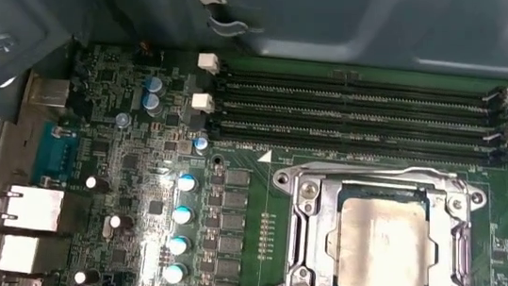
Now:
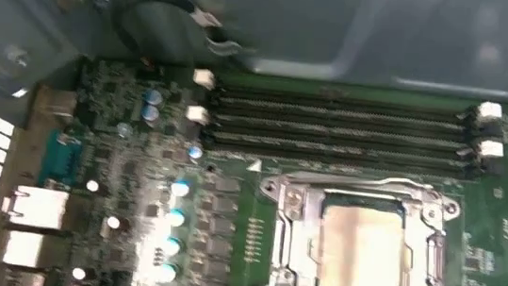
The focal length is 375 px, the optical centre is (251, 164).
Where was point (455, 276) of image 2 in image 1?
[483, 270]
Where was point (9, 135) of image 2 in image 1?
out of view
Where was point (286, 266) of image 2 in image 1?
[302, 264]
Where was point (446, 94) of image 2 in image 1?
[469, 75]
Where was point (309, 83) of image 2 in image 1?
[322, 65]
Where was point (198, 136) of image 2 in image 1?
[203, 125]
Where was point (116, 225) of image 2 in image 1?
[118, 223]
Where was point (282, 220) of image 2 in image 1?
[296, 214]
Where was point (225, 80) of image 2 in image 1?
[231, 64]
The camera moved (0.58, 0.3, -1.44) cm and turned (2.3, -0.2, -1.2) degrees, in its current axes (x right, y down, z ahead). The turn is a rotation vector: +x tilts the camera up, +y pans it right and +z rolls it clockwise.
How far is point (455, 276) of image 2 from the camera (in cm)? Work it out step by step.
In image 1: (483, 270)
Lens distortion: small
Without the rotation = (483, 270) rotated by (-2.3, 0.2, 1.2) degrees = (485, 292)
Parallax in x = 485 − 455 = 30 px
Pixels from centre = 485 − 251 = 234 px
Depth = (focal length × move right − pixels from centre × move ahead) ÷ parallax = (375 × 0.58 − 234 × (-1.44)) ÷ 30 = (217.5 − (-336.96)) ÷ 30 = 554.46 ÷ 30 = 18.5 cm
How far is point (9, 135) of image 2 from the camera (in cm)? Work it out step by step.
In image 1: out of view, so can't triangulate
Depth by eye ≈ 16.4 cm
